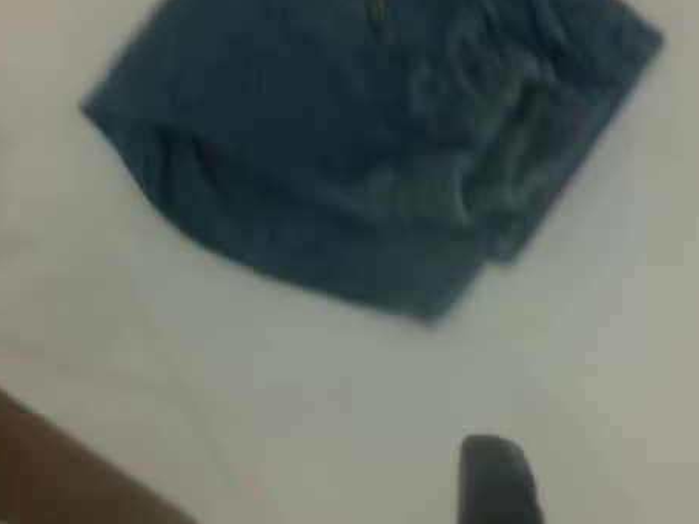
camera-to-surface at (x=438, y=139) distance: 57.1 centimetres
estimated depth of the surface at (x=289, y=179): 56.3 centimetres
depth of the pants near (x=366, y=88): 58.0 centimetres
